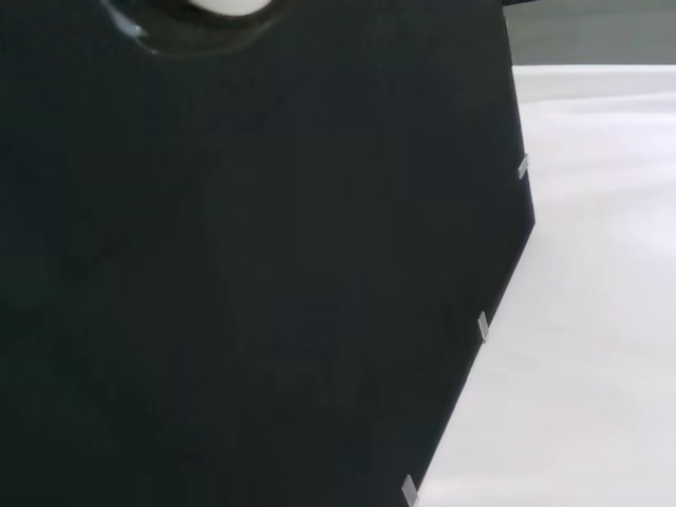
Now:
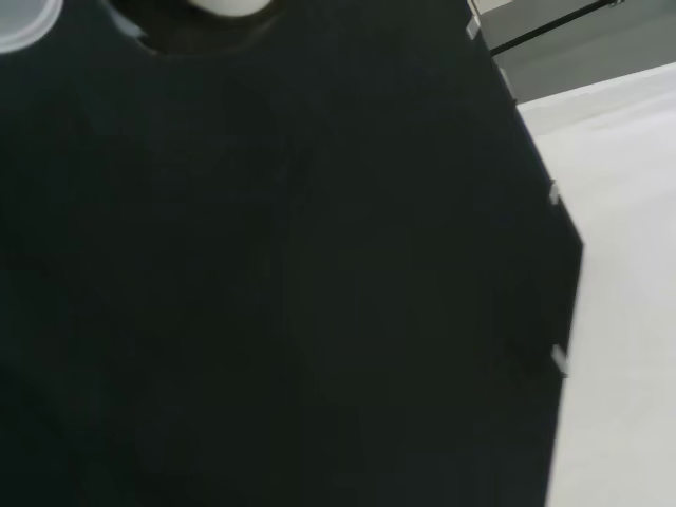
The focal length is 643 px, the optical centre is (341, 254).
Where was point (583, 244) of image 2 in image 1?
[534, 222]
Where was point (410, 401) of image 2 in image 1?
[339, 338]
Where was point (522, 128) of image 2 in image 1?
[511, 92]
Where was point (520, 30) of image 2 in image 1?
out of view
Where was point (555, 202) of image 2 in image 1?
[521, 176]
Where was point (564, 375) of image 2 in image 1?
[483, 341]
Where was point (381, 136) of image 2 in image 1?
[379, 71]
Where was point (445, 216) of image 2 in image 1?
[418, 166]
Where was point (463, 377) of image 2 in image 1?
[392, 325]
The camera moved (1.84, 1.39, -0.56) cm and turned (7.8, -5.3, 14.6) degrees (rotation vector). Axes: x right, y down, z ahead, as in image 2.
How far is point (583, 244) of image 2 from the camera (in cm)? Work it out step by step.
Match in image 1: (534, 222)
Lens distortion: small
With the camera's turn undone = (534, 222) rotated by (-7.8, 5.3, -14.6) degrees = (596, 252)
Parallax in x = 596 - 583 = 13 px
Pixels from centre = 596 - 341 = 255 px
Depth = (focal length × move right - pixels from centre × move ahead) / parallax = (643 × 1.84 - 255 × (-0.56)) / 13 = (1183.12 - (-142.8)) / 13 = 1325.92 / 13 = 102.0 cm
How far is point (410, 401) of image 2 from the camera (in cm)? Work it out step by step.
Match in image 1: (339, 338)
Lens distortion: small
With the camera's turn undone = (339, 338) rotated by (-7.8, 5.3, -14.6) degrees = (432, 419)
Parallax in x = 432 - 410 = 22 px
Pixels from centre = 432 - 341 = 91 px
Depth = (focal length × move right - pixels from centre × move ahead) / parallax = (643 × 1.84 - 91 × (-0.56)) / 22 = (1183.12 - (-50.96)) / 22 = 1234.08 / 22 = 56.1 cm
